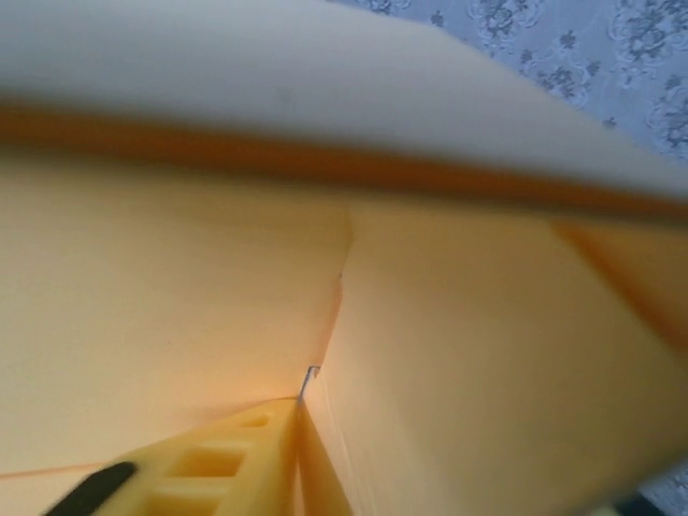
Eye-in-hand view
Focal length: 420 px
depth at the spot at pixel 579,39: 346 mm.
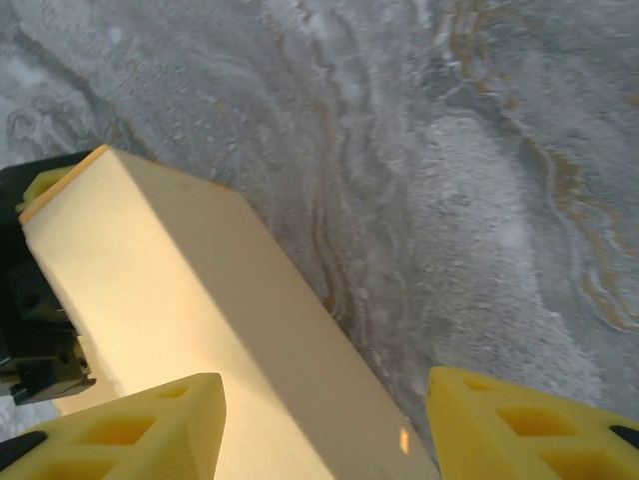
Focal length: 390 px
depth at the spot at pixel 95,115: 253 mm.
